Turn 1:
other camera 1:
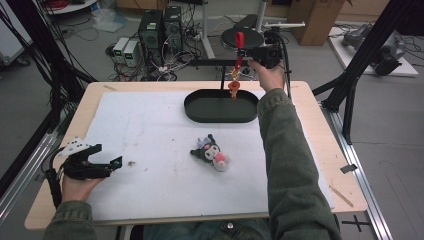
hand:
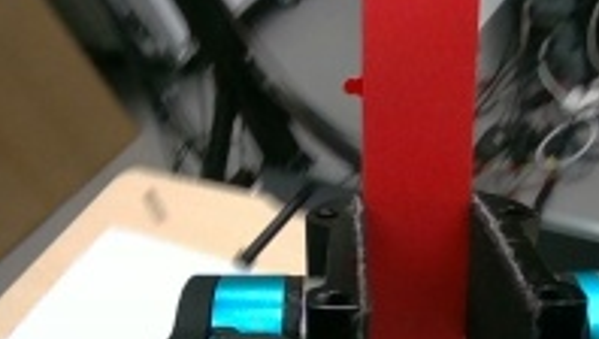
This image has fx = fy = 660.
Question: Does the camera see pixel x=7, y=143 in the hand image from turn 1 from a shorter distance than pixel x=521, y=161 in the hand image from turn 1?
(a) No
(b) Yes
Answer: a

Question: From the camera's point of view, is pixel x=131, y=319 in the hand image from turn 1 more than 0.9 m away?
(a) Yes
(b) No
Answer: b

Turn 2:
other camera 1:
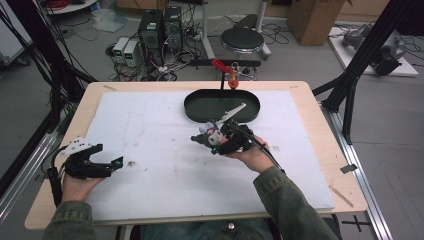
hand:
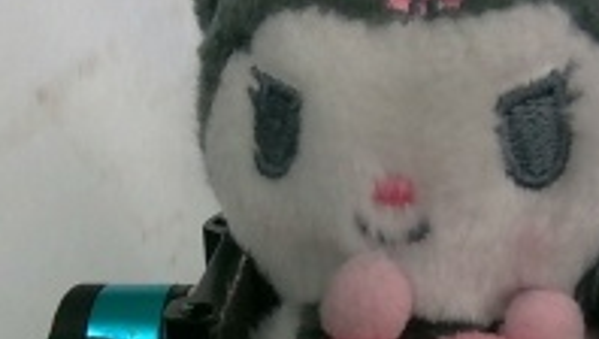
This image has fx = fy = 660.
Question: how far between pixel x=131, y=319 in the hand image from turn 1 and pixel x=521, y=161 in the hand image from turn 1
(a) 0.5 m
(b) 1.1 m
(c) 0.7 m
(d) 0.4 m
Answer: b

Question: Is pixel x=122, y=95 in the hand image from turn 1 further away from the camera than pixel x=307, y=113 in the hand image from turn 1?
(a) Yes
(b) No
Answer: a

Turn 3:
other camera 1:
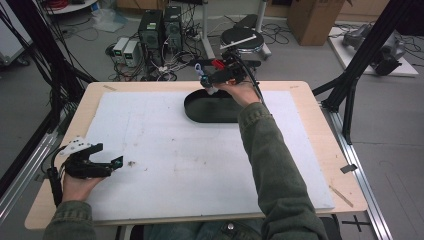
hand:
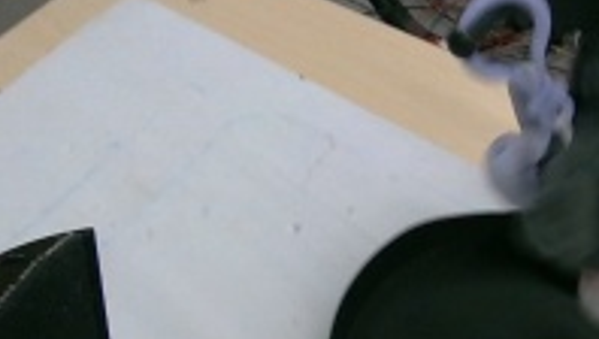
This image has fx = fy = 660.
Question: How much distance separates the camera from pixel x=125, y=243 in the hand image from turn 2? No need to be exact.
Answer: 0.2 m

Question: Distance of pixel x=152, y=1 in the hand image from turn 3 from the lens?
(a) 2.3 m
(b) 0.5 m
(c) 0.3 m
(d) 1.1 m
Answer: b

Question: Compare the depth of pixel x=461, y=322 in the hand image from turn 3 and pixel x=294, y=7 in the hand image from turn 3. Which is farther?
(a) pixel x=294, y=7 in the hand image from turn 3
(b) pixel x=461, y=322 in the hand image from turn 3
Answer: a

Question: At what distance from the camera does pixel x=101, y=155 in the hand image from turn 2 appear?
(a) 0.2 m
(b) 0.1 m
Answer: a

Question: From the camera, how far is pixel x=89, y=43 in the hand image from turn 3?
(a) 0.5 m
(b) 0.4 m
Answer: a

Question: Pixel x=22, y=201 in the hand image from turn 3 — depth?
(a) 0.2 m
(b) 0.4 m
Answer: b

